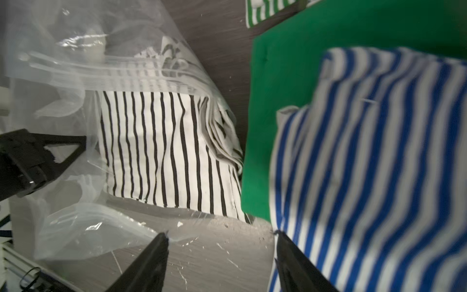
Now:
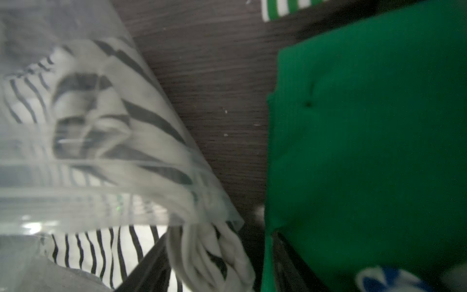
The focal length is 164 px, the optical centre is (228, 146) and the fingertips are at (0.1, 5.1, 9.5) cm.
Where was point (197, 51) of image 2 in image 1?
[215, 47]
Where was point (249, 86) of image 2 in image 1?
[241, 61]
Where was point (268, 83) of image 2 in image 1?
[249, 58]
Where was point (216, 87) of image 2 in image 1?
[224, 64]
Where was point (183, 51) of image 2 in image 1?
[208, 47]
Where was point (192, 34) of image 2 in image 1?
[213, 38]
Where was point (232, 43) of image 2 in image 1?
[233, 41]
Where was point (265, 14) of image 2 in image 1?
[247, 24]
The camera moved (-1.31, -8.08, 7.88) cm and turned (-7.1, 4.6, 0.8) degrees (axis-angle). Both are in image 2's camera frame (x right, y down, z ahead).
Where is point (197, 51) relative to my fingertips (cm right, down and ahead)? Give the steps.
Match in image 1: (215, 47)
Lens distortion: small, but non-square pixels can throw off triangulation
Estimated depth ≈ 10.4 cm
Right of the camera ≈ -2.0 cm
Down from the camera ≈ -5.6 cm
From the fingertips = (right, down, depth) - fingertips = (-2.0, -5.6, 10.4) - (0.1, 5.1, 9.5) = (-2.1, -10.7, 0.9) cm
Would closing now pinch that exact spot? no
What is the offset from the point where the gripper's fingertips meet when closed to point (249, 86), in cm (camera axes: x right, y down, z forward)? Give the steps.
Match in image 1: (241, 61)
Lens distortion: small, but non-square pixels can throw off triangulation
Estimated depth ≈ 9.9 cm
Right of the camera ≈ 1.2 cm
Down from the camera ≈ -3.4 cm
From the fingertips = (right, down, depth) - fingertips = (1.2, -3.4, 9.9) - (0.1, 5.1, 9.5) = (1.1, -8.5, 0.4) cm
Would closing now pinch that exact spot? no
